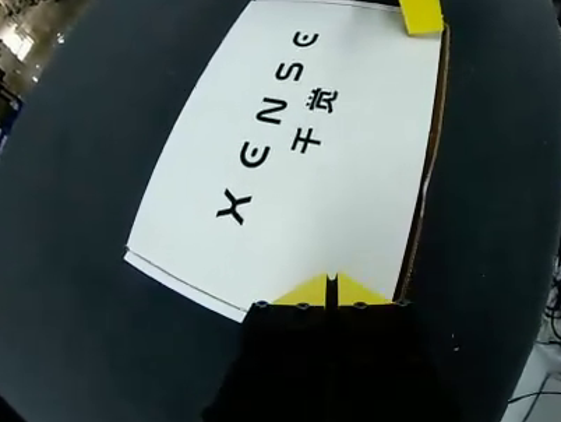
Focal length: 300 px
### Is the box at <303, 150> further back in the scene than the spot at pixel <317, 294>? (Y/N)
Y

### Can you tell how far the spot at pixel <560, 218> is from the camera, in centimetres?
Looks like 12.1 cm.

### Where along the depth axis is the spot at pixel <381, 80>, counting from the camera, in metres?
Looks like 0.131 m.

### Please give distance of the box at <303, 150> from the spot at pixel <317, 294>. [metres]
Close to 0.067 m.

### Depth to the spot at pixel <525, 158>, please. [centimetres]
It's 13.6 cm away.

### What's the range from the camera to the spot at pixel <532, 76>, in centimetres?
Looks like 14.3 cm.

